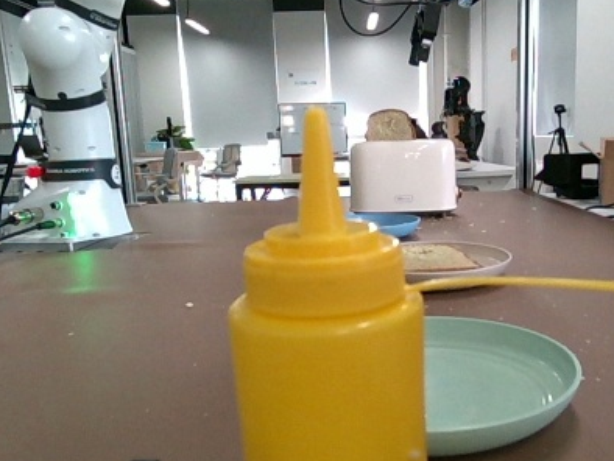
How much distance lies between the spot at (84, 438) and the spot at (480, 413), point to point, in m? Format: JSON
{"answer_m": 0.238}
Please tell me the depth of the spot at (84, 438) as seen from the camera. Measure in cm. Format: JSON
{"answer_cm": 37.6}
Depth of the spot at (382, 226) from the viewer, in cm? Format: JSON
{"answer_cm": 100.6}
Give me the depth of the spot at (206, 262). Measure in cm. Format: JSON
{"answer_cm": 90.0}
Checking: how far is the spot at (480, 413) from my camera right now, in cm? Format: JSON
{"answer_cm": 34.5}
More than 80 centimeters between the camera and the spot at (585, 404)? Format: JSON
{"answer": false}
